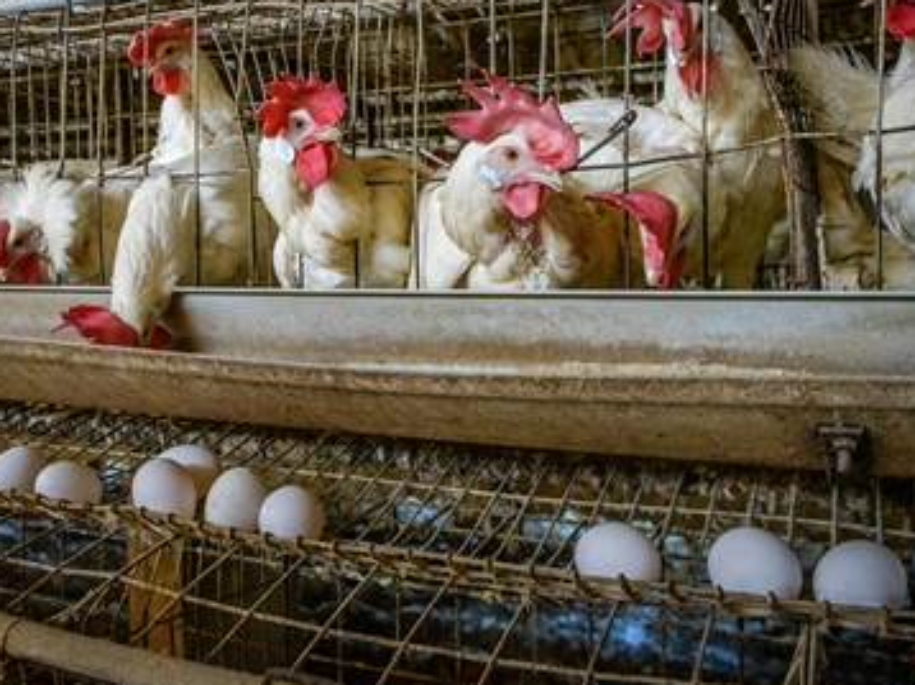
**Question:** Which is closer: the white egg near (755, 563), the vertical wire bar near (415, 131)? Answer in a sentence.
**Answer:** Of the white egg near (755, 563) and the vertical wire bar near (415, 131), the one in front from the camera's view is the white egg.

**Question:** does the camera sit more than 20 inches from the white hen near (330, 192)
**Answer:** Yes.

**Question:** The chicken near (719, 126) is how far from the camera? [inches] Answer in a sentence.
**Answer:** In this image, the depth of the chicken near (719, 126) is roughly 37.1 inches.

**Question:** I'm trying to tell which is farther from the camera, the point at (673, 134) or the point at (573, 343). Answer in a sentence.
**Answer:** Between the point at (673, 134) and the point at (573, 343), the one lying at greater depth is the point at (673, 134).

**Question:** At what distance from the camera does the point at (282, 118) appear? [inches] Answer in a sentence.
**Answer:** From the look of it, the point at (282, 118) is 36.6 inches from the camera.

